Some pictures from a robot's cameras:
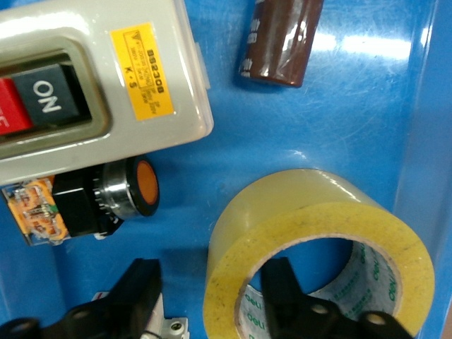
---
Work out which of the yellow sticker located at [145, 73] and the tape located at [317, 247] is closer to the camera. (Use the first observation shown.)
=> The yellow sticker.
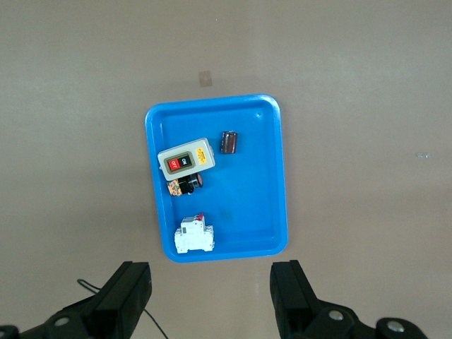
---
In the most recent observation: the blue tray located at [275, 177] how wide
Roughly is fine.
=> 10 inches.
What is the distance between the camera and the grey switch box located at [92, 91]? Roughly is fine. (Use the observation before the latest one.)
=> 4 inches.
